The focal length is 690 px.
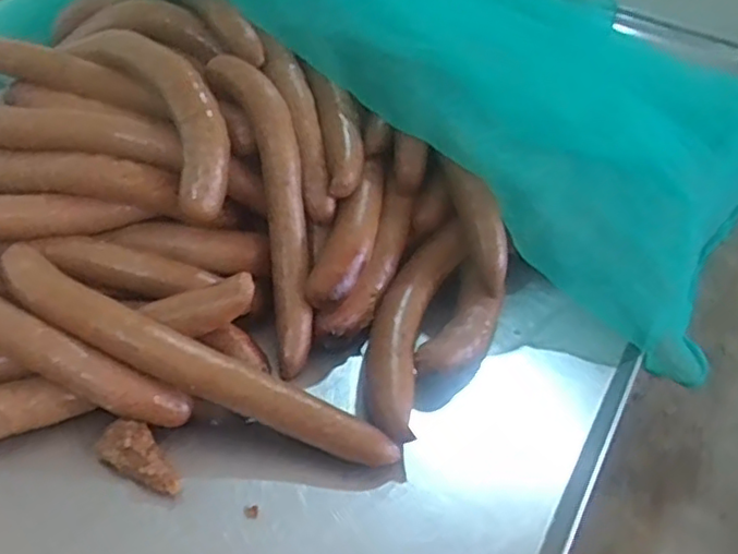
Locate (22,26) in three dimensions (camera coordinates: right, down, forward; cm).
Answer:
(-43.6, -31.5, 88.3)

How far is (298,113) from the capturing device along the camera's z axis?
0.633 metres

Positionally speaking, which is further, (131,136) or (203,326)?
(131,136)

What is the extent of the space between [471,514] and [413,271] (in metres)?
0.221

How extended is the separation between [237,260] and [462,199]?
0.692 ft

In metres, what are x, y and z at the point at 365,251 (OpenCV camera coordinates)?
(-0.003, -0.022, 0.601)

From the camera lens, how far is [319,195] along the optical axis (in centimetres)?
61.1

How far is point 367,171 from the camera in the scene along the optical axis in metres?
0.657

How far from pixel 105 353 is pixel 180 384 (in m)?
0.058

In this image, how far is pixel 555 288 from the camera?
2.223ft

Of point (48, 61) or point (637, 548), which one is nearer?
point (48, 61)

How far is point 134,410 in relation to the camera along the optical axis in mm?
513

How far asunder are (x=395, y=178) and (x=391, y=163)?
15 mm

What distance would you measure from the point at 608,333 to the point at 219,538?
0.390 meters

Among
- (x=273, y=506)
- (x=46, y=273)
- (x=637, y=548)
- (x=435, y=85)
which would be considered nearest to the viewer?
(x=273, y=506)

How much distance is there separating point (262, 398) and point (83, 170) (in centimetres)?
26.4

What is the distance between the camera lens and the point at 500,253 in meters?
0.622

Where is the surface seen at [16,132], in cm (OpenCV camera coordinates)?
(-31.1, -12.8, 62.1)

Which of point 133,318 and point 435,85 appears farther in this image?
point 435,85

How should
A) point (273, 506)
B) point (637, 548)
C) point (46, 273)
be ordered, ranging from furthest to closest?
point (637, 548)
point (46, 273)
point (273, 506)

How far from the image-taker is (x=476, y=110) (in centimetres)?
65.6

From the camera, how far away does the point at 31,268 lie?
1.852ft

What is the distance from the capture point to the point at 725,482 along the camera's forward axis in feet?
5.581
